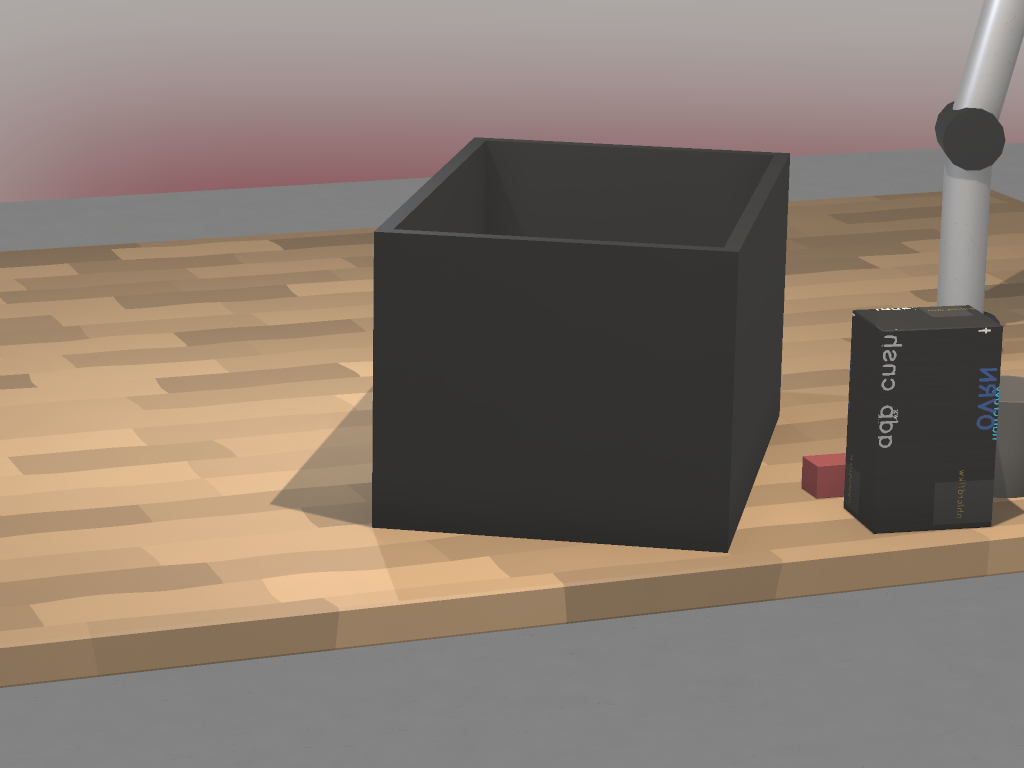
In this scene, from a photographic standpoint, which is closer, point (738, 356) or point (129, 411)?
point (738, 356)

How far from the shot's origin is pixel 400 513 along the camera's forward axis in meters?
2.33

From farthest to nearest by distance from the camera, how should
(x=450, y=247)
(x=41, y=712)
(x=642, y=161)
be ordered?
(x=41, y=712) > (x=642, y=161) > (x=450, y=247)

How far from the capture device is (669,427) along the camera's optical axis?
2.28m

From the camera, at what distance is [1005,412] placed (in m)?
2.41

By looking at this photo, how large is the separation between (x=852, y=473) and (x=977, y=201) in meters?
0.51

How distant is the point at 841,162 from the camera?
7435mm

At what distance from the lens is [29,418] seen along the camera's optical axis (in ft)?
8.56

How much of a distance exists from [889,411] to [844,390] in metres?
0.42

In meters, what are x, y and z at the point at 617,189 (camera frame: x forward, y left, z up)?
(2.624, -0.086, 0.159)

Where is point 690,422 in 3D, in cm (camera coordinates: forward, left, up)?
(227.8, -12.6, -2.7)

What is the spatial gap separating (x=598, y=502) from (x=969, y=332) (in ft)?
0.97

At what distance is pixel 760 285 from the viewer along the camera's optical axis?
241.9cm

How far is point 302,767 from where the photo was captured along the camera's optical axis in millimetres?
3751

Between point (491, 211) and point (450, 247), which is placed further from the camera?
point (491, 211)

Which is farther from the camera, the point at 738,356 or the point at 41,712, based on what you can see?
the point at 41,712

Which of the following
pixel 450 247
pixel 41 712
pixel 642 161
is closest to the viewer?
pixel 450 247

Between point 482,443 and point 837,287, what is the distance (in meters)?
0.88

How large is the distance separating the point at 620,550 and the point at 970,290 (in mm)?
658

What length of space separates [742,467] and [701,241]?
0.31m

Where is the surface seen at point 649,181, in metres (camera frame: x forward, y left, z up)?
(2.618, -0.112, 0.165)

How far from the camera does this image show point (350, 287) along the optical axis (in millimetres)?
3079

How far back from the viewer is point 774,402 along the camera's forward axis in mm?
2603
